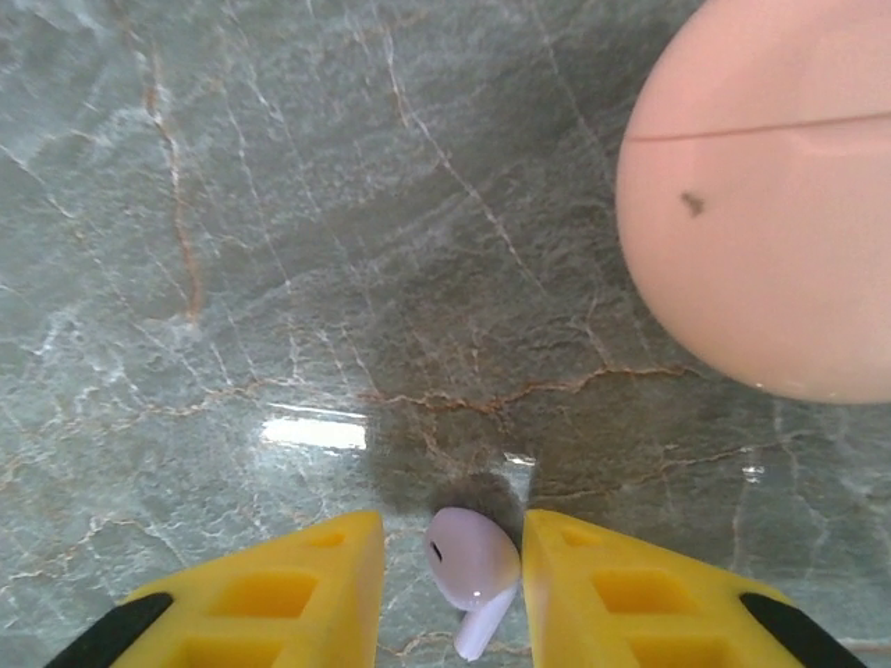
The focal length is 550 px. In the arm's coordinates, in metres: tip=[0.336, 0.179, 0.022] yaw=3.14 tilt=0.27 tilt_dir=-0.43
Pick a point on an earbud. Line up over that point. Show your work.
Earbud: at (471, 555)
Where the gripper would land: (453, 534)
Error right in the picture ≈ 0.003 m
Error up in the picture ≈ -0.002 m
Picture right, in the arm's axes = (cos(yaw), sin(yaw)) = (cos(3.14), sin(3.14)) = (-1.000, 0.002)
Picture up, in the arm's axes = (-sin(yaw), cos(yaw)) = (-0.002, -1.000)
Move = error right * picture right + error up * picture up = 0.003 * (-1.000, 0.002) + (-0.002) * (-0.002, -1.000) = (-0.003, 0.002) m
New position = tip + move = (0.336, 0.179) + (-0.003, 0.002) = (0.333, 0.181) m
Length of the move = sqrt((-0.003)^2 + 0.002^2) = 0.004 m
Lined up to begin with (within 0.02 m)? 0.004 < 0.02, so yes
